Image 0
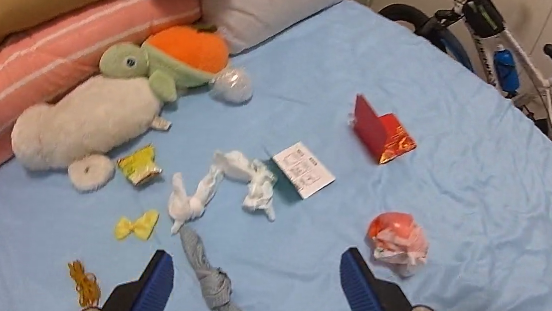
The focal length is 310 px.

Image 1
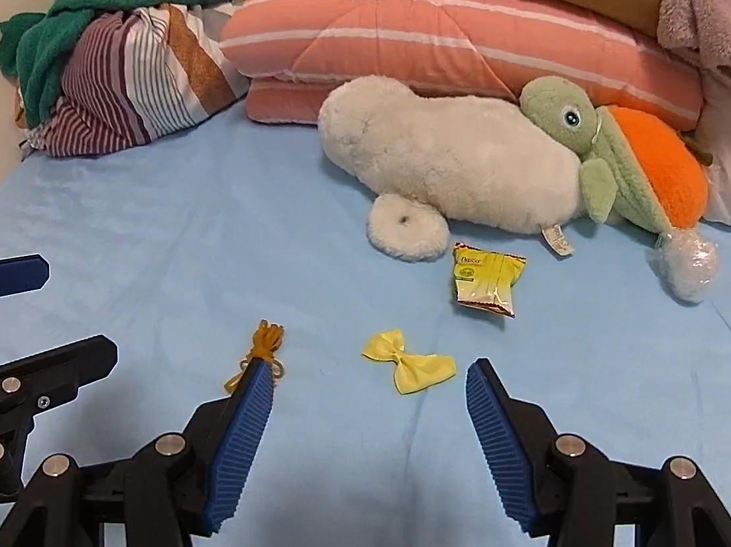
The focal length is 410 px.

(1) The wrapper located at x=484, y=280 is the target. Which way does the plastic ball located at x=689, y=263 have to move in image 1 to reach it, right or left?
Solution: left
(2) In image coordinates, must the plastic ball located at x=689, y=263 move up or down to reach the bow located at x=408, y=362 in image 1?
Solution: down
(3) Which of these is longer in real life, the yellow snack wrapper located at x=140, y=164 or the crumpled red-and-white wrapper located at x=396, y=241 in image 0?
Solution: crumpled red-and-white wrapper
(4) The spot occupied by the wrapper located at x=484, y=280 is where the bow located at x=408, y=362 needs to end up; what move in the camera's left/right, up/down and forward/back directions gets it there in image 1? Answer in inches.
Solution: right 2.5, up 2.4, forward 0.7
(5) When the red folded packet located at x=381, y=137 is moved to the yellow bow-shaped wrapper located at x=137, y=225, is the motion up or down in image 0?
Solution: down
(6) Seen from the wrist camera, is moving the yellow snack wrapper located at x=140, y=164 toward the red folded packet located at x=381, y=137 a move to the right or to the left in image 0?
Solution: right
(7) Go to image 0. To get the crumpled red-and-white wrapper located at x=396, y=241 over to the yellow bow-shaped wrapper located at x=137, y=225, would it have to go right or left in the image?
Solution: left
